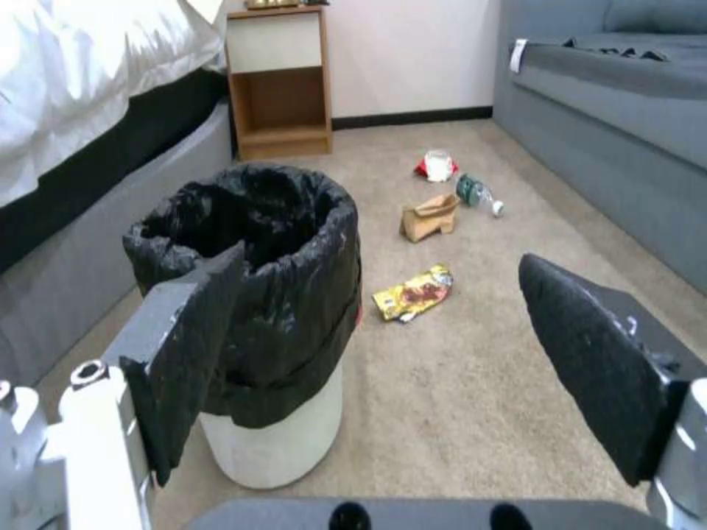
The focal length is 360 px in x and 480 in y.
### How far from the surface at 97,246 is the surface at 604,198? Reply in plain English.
From the surface at 604,198 to the surface at 97,246 it is 50.4 inches.

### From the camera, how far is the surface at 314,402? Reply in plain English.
The surface at 314,402 appears at a camera distance of 17.6 inches.

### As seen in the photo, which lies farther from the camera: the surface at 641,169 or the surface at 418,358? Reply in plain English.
Between the surface at 641,169 and the surface at 418,358, the object deeper in the scene is the surface at 641,169.

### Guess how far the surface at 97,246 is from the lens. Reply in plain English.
In camera coordinates, the surface at 97,246 has a depth of 29.9 inches.

